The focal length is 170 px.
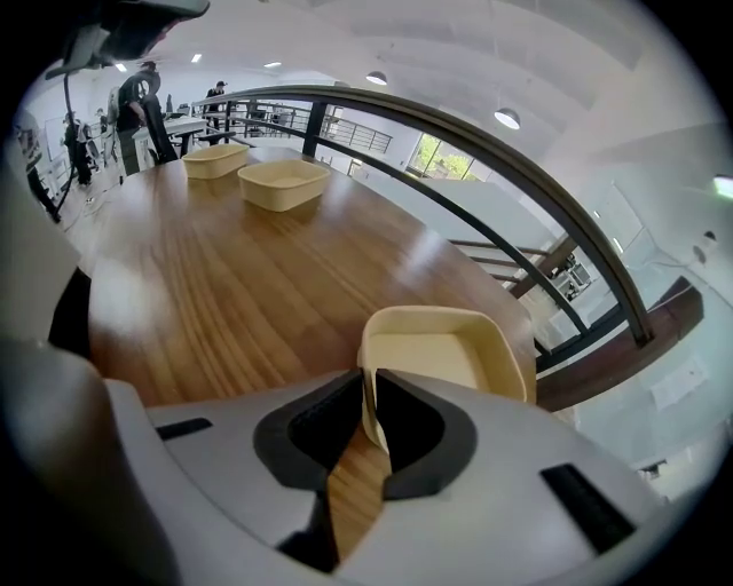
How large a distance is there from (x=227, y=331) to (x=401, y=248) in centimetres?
26.6

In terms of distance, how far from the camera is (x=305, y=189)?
0.254 meters

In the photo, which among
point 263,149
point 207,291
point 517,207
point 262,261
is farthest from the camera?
point 517,207

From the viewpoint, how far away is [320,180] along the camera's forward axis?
10.92 inches

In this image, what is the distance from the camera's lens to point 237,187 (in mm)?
249

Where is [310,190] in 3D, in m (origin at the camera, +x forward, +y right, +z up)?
(0.271, -0.102, 0.167)

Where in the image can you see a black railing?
[458, 125]

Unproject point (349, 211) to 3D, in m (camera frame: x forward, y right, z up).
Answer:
(0.317, -0.038, 0.146)

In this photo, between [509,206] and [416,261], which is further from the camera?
[509,206]

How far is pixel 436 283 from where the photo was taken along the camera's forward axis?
0.265 metres

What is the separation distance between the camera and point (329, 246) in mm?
227

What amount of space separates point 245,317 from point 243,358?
0.036m

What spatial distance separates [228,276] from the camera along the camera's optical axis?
145mm

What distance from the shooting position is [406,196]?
79.13 inches

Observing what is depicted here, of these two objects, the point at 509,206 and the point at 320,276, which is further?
the point at 509,206

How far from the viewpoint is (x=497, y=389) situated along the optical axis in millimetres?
139

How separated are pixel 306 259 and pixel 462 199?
6.904ft

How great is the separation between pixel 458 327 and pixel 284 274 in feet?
0.630
